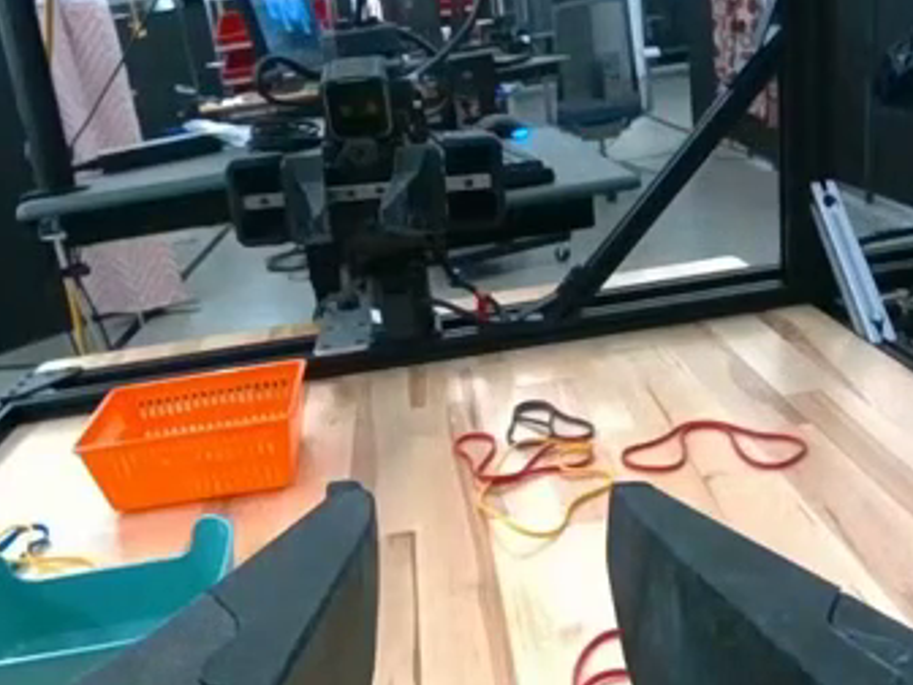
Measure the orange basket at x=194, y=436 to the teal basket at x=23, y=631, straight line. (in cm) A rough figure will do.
16cm
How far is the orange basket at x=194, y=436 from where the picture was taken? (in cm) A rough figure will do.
58cm
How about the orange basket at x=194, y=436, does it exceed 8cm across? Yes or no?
yes
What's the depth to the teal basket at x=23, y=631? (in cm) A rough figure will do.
47cm
